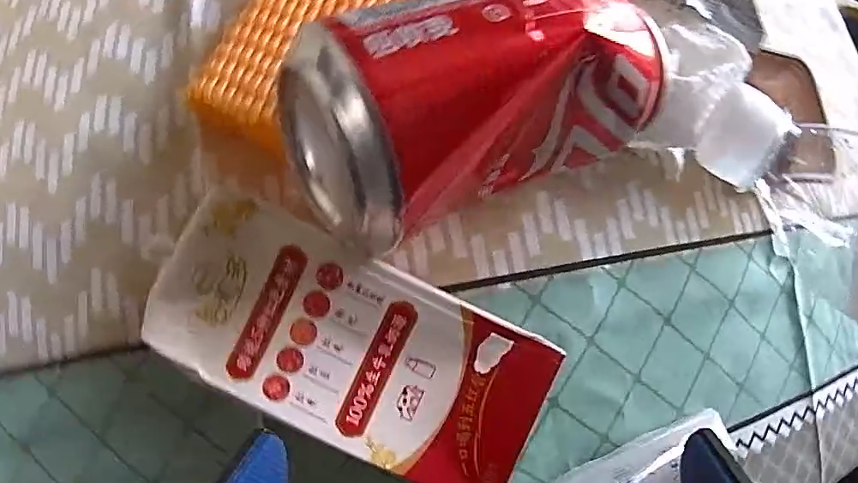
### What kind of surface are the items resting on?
They are resting on a patterned cloth or covering with a beige section and a green section.

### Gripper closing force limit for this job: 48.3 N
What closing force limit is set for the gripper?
48.3 N

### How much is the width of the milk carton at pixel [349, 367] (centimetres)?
The estimated width of the milk carton at pixel [349, 367] is 5.0 centimeters.

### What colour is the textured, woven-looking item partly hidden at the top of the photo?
It is orange.

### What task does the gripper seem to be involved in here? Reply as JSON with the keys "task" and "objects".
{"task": "picking up or sorting items of packaging", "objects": ["drink can", "carton"]}

